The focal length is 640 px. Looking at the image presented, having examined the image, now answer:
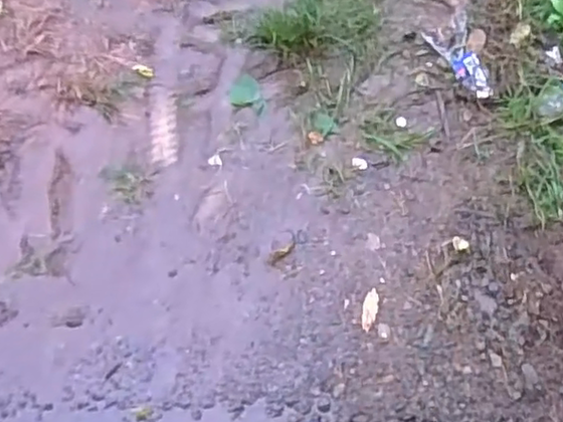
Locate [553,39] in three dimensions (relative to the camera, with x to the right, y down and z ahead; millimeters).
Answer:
(745, -471, 1617)

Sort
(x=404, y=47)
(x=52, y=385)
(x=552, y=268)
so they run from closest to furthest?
(x=552, y=268) < (x=52, y=385) < (x=404, y=47)

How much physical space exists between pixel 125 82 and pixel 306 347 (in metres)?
0.873

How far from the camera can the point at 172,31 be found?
1.866 m

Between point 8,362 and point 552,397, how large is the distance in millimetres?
1168

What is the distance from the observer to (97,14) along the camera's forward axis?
191.7 centimetres

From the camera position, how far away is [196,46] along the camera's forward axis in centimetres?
183.3

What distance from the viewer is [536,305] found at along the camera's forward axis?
1.325 meters

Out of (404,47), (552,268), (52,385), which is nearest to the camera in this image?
(552,268)

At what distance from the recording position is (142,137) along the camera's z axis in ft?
5.679

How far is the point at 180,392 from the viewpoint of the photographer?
1474 millimetres

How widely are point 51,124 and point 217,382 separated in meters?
0.815

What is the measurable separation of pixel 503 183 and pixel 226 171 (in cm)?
68.7

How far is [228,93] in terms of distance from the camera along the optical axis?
173.9 cm

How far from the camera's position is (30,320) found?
1603 millimetres

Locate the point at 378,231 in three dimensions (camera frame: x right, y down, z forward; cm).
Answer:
(23.5, 4.9, 150.2)

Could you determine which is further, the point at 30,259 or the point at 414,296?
the point at 30,259

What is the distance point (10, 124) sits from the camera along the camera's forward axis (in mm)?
1817

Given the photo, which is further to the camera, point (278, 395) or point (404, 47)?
point (404, 47)

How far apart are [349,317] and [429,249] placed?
0.238m

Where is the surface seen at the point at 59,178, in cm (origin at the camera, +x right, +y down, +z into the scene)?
(-52.7, -8.7, 173.8)

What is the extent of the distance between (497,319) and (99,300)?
90.6 cm

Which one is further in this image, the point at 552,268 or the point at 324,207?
the point at 324,207
